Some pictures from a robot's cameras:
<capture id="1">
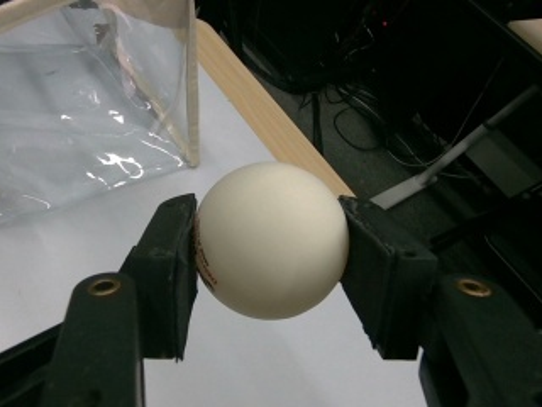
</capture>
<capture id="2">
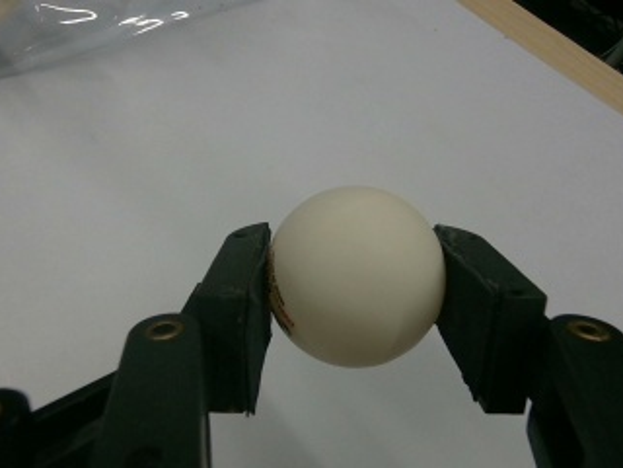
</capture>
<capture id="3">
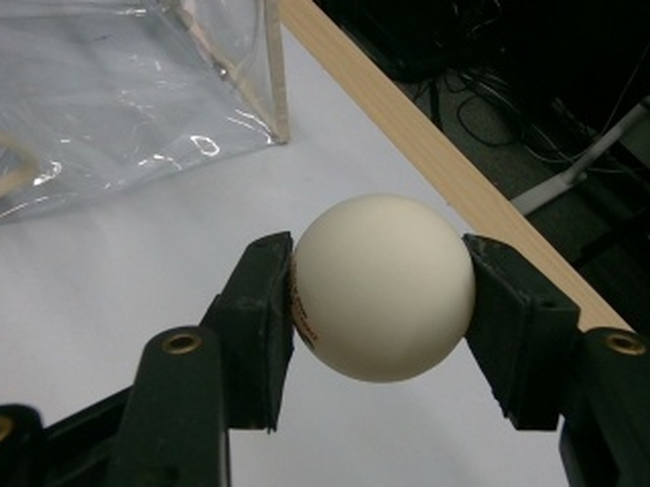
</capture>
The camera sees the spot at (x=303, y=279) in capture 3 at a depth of 0.088 metres.
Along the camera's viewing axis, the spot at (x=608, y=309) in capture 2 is 0.207 metres out.
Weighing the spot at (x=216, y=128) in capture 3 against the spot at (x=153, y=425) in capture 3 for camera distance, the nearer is the spot at (x=153, y=425) in capture 3.
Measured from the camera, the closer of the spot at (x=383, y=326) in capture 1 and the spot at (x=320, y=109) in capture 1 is the spot at (x=383, y=326) in capture 1.
